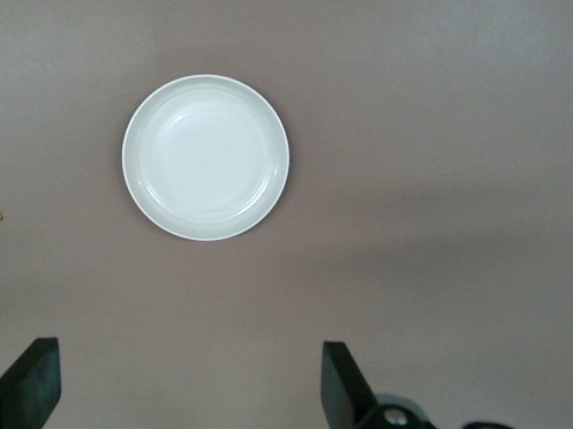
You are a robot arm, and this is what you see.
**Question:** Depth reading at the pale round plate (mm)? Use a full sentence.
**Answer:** The z-distance from the camera to the pale round plate is 551 mm.

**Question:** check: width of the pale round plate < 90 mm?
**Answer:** No.

